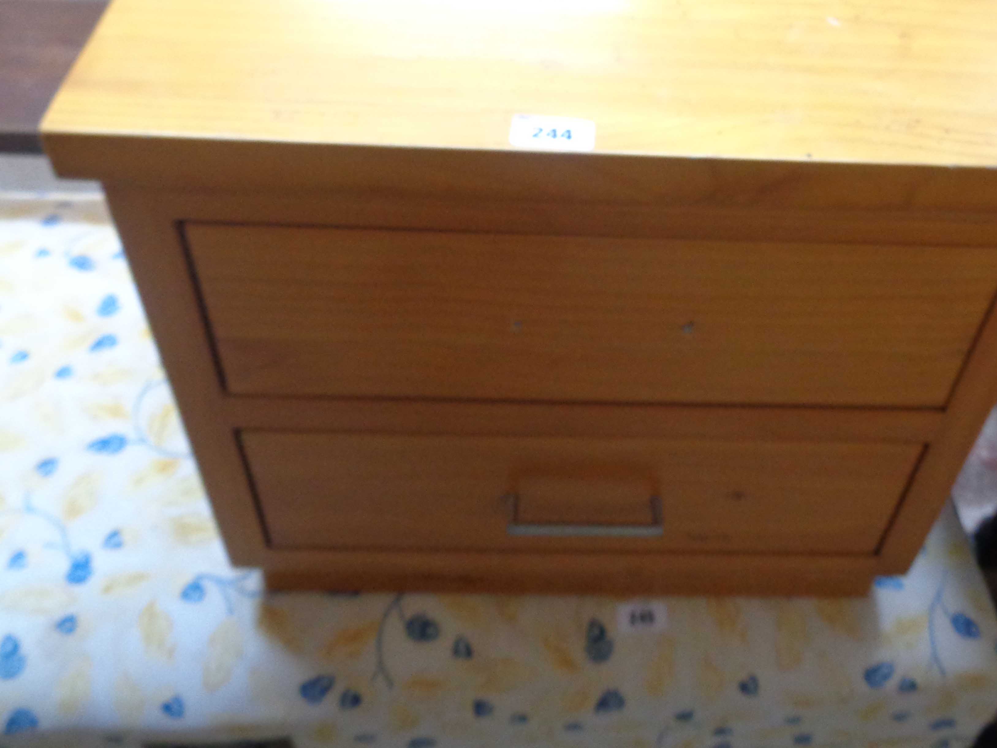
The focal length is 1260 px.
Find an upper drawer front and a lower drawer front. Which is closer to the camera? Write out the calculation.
Upper drawer front: pixel (588, 314), depth ≈ 70.0 cm
Lower drawer front: pixel (572, 494), depth ≈ 80.3 cm
Comparison: 70.0 < 80.3
Closer to the camera: upper drawer front
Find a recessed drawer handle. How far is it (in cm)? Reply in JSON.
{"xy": [587, 529], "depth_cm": 81.4}
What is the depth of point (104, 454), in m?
0.97
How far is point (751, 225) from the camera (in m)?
0.66
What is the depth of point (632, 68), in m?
0.67
